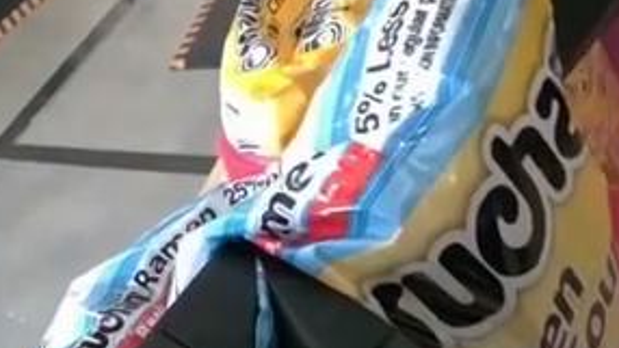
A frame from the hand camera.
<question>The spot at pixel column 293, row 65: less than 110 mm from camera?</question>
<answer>No.</answer>
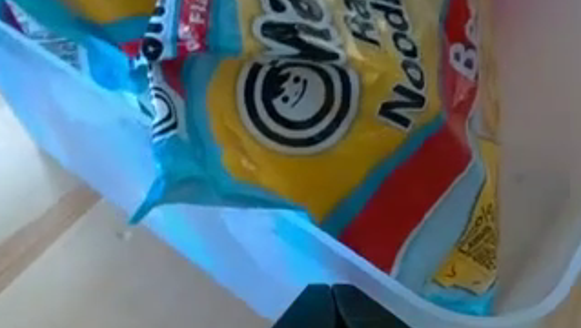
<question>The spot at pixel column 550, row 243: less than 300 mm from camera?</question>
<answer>Yes.</answer>
